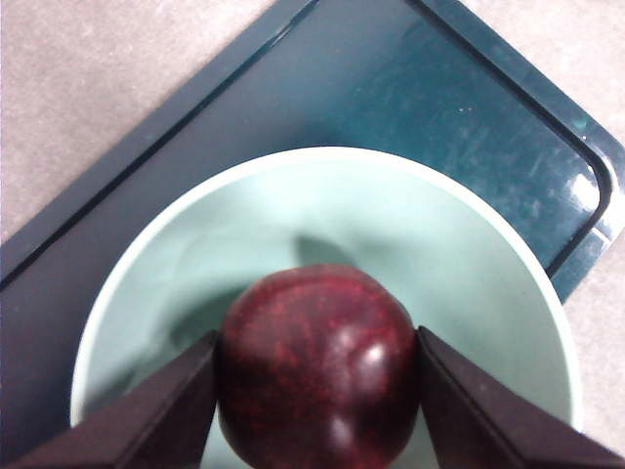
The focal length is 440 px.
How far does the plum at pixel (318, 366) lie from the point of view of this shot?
Approx. 0.102 m.
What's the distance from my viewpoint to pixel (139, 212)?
Approx. 0.166 m.
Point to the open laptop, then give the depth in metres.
I can't find the open laptop in this picture.
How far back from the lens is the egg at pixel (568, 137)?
I can't find the egg in this picture.
